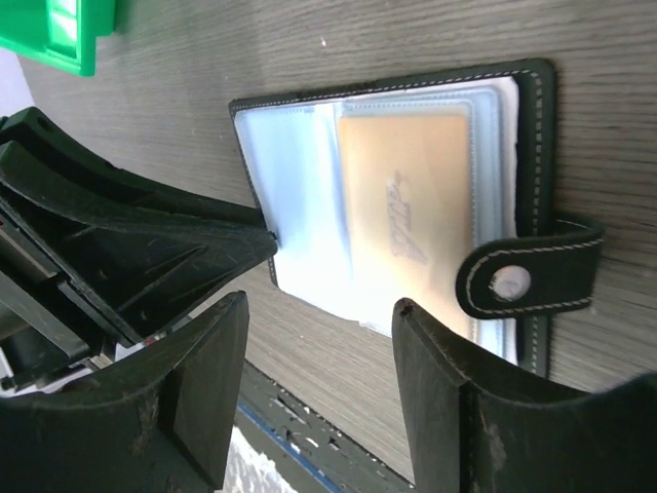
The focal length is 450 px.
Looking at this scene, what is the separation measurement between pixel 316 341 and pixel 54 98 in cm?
46.1

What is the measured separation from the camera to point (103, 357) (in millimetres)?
197

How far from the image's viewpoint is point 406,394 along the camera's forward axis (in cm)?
12.3

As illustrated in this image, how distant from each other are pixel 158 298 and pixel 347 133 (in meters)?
0.121

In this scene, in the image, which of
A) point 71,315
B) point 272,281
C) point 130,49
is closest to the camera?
point 71,315

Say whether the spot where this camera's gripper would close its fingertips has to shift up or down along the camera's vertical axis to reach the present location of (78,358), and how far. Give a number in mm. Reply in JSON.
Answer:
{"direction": "down", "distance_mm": 29}

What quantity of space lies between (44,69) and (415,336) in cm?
56.3

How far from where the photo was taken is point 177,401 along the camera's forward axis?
0.079 meters

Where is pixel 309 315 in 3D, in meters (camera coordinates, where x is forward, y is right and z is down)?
(0.250, -0.011, 0.039)

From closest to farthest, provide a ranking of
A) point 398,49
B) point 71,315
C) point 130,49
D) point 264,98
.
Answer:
point 398,49 < point 71,315 < point 264,98 < point 130,49

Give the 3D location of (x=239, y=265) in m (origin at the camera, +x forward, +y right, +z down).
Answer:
(0.222, -0.044, 0.010)

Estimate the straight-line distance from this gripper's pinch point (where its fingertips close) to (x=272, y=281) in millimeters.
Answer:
118

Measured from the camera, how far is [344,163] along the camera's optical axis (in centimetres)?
16.9

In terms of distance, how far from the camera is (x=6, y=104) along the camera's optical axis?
2.070ft

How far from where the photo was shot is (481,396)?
2.59 inches

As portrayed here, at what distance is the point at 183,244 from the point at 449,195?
0.124 meters

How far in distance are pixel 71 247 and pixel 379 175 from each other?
12.7 centimetres

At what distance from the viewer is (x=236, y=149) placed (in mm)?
246

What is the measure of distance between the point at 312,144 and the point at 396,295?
2.72 inches

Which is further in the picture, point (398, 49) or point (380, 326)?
point (380, 326)

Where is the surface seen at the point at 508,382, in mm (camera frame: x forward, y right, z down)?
(75, 31, 23)

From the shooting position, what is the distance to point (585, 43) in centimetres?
10.6

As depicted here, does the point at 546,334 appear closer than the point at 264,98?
Yes

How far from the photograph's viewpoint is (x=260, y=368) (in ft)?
1.088

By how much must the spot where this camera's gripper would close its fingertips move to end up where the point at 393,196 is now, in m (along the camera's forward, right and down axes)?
(0.007, 0.026, -0.037)

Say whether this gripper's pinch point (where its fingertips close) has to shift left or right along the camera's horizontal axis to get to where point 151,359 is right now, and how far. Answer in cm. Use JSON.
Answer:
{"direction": "left", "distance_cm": 3.2}

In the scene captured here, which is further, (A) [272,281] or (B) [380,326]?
(A) [272,281]
